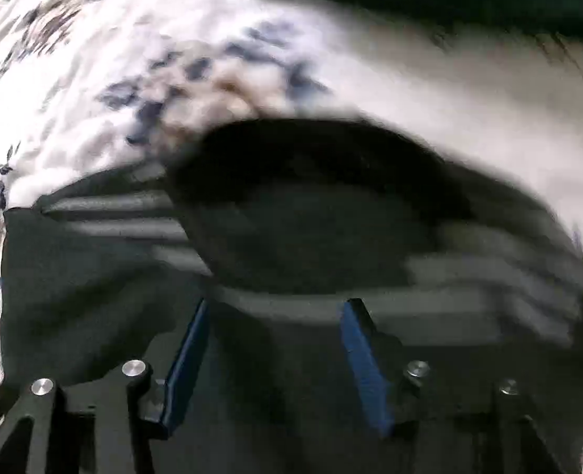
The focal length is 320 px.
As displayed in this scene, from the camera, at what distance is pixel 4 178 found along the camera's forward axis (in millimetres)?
252

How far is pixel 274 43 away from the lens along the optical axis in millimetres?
249

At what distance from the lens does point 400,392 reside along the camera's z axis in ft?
0.22

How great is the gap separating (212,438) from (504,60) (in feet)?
1.15

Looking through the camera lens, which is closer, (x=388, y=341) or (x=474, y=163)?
(x=388, y=341)

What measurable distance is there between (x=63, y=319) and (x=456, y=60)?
335 millimetres

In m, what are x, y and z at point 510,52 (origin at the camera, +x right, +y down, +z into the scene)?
(0.218, -0.176, 0.220)

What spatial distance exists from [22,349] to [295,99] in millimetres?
242

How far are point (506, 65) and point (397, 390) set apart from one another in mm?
301

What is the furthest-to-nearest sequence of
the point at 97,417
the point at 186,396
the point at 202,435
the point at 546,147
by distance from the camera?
the point at 546,147 > the point at 202,435 > the point at 186,396 > the point at 97,417

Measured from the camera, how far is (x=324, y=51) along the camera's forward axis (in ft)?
0.79

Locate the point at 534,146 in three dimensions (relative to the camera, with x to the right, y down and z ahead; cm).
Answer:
(20.2, -7.1, 20.1)

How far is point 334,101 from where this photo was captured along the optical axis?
0.23 metres

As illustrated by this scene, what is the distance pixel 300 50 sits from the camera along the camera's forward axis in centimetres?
24.3

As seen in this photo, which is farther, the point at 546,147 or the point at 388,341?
the point at 546,147

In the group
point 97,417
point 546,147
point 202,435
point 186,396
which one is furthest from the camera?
point 546,147

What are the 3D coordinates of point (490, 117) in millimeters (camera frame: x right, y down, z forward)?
(162, -93, 209)

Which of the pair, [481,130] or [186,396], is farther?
[481,130]

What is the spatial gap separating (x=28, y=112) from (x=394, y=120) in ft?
1.35

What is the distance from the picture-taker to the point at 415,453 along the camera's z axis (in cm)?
4.7

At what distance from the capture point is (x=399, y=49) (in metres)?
0.23

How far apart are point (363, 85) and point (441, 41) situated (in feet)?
0.32

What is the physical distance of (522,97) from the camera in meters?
0.21
